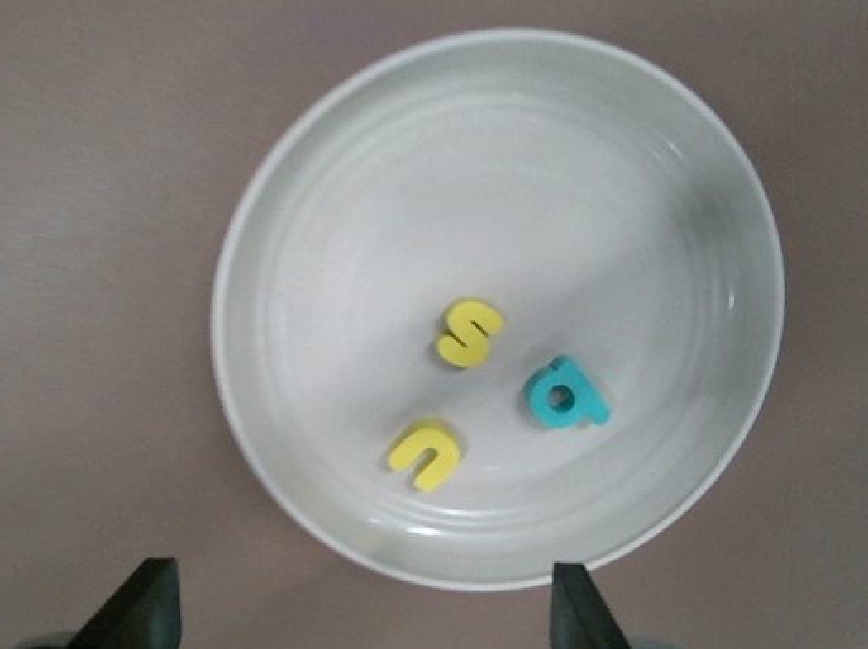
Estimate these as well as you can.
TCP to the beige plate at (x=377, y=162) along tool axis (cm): 6.9
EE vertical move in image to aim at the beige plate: up
